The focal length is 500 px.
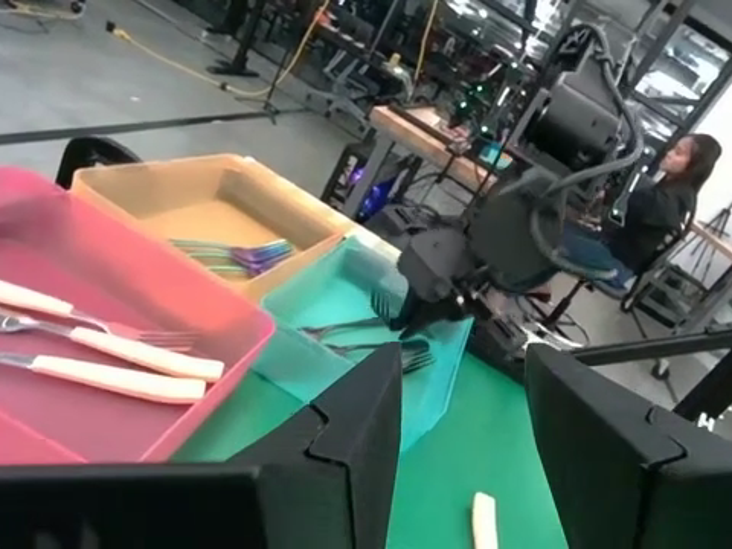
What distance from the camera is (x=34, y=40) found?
3.066 m

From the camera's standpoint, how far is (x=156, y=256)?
0.428 metres

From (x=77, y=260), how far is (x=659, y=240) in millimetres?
2221

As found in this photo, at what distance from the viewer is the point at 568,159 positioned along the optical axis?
0.383 meters

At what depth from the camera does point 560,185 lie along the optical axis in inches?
13.18

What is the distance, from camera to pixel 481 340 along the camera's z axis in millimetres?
650

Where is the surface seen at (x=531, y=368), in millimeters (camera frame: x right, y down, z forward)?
(34, 19, 99)

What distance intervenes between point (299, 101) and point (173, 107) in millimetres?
1683

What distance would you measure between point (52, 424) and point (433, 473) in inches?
11.61

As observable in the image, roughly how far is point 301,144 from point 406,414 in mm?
3635

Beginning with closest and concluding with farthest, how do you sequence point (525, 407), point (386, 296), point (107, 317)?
point (107, 317)
point (525, 407)
point (386, 296)

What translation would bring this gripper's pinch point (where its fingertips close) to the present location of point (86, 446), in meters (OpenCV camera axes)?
(-0.198, 0.088, 0.222)

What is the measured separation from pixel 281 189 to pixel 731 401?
2.121ft

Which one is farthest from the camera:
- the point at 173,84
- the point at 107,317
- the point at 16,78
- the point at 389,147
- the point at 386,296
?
the point at 173,84

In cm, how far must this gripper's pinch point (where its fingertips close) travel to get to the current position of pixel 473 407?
47.9

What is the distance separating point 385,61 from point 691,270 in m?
3.361

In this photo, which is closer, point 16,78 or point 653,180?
point 653,180

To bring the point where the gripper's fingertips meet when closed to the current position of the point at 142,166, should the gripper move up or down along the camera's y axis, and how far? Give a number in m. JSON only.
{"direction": "up", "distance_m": 0.131}

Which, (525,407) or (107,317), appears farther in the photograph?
(525,407)

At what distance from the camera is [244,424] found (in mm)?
399

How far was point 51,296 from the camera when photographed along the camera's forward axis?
41.8 cm

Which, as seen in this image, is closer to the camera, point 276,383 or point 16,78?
point 276,383

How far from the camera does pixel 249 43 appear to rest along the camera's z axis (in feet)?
15.287

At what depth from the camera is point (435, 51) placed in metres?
4.701

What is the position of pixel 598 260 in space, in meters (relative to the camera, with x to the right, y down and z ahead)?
(1.053, -0.066, 2.133)

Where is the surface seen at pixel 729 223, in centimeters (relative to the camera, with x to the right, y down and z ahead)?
(311.0, -44.0, 388.8)

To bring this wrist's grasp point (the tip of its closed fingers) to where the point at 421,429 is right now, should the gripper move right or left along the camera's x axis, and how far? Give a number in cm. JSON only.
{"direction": "right", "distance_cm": 2.5}
